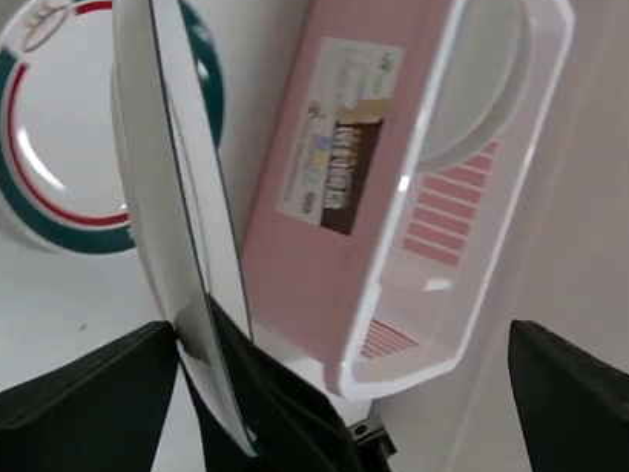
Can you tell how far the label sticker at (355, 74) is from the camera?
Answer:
475 millimeters
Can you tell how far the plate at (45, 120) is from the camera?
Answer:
347 millimeters
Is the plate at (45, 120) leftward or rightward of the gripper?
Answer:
Left
